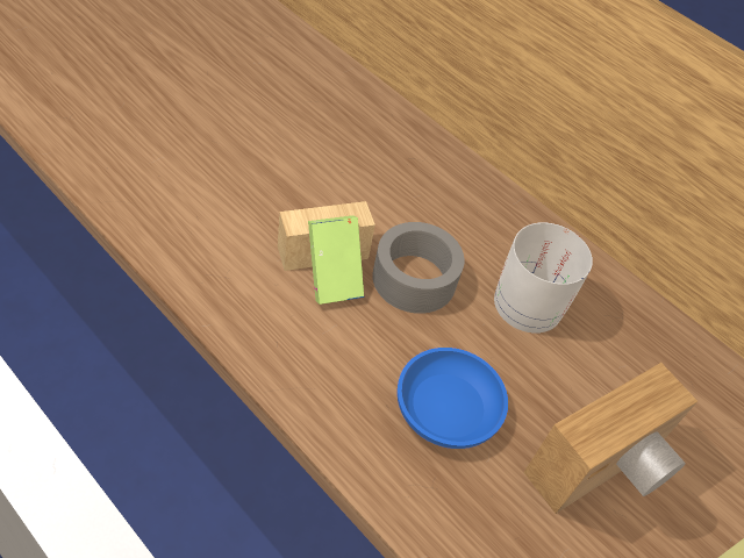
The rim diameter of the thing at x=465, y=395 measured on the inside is 11.3 cm.
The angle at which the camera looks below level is 51 deg.
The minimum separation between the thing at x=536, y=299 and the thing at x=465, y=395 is 8.3 cm.
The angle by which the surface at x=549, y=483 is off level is 90 deg.
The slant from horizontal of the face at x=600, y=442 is 0 deg.
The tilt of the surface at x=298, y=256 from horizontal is 90 deg.
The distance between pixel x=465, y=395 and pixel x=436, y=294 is 12.4 cm.
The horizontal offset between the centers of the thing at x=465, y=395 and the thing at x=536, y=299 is 18.8 cm.
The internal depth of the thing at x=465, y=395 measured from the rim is 2.4 cm.
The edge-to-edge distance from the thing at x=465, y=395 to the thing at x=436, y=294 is 6.7 cm.
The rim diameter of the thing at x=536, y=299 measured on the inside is 9.0 cm.
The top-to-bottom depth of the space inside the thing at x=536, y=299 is 9.7 cm.
